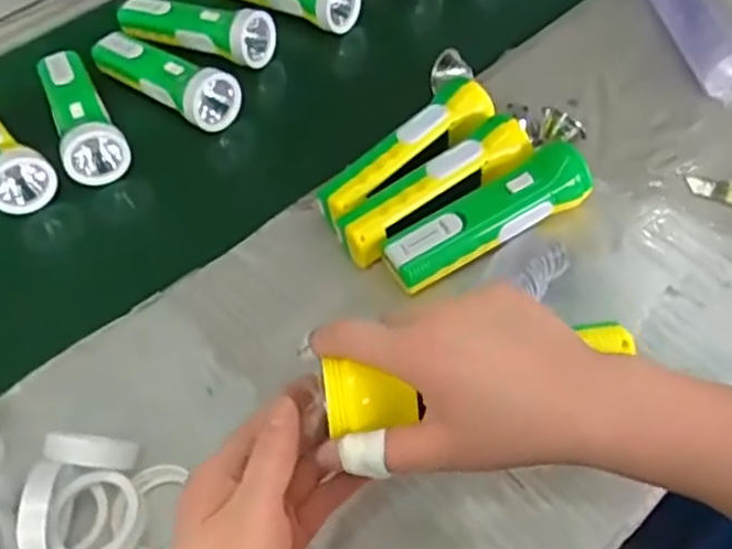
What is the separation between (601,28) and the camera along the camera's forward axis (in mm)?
659

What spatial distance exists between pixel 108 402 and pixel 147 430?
3.8 centimetres

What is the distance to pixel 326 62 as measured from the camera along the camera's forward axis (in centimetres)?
75.2

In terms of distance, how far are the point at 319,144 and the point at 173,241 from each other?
19.5 cm

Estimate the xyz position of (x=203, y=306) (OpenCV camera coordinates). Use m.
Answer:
(-0.118, 0.023, 0.532)

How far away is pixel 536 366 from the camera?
311 millimetres

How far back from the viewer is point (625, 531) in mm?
402

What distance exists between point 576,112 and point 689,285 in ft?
0.65

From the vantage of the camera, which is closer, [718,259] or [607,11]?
[718,259]

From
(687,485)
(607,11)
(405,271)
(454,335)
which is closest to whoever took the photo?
(687,485)

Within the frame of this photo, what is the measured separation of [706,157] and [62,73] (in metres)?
0.59

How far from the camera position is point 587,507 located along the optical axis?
1.360 ft

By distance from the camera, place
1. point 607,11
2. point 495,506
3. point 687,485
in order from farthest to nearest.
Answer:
point 607,11
point 495,506
point 687,485

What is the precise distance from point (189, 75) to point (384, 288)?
0.29 metres

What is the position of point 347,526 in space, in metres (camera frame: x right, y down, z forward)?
(-0.011, 0.150, 0.430)

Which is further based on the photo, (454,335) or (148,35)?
(148,35)

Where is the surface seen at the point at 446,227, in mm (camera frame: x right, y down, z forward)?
(58, -34, 507)

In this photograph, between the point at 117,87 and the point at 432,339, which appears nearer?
the point at 432,339

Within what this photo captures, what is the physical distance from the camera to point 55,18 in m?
0.80

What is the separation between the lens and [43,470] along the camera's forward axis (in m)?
0.41

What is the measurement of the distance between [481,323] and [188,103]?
0.41 meters

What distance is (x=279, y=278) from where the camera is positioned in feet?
1.77

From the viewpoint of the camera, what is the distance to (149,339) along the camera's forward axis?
52.2 centimetres
